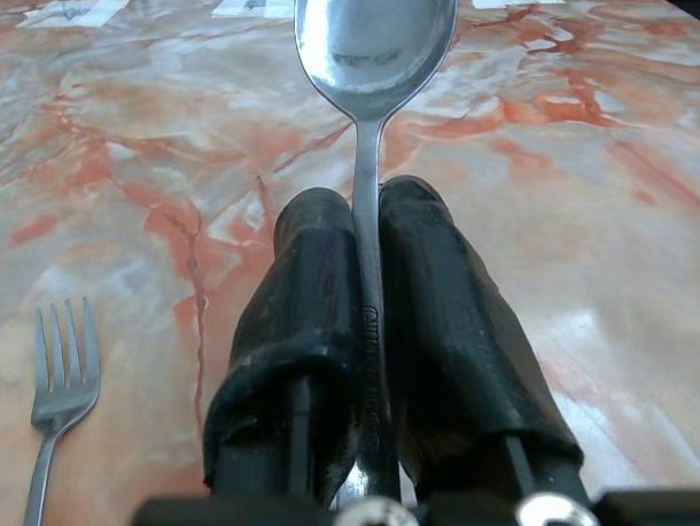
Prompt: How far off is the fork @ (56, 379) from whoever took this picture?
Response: 18.2 centimetres

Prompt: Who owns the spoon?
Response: Can't tell from the photo.

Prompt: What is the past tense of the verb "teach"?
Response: The past tense of "teach" is "taught".

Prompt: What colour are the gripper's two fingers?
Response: The gripper's fingers are black.

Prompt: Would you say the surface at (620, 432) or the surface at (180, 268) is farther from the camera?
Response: the surface at (180, 268)

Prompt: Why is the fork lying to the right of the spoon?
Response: The fork is actually to the left of the spoon in this photo.

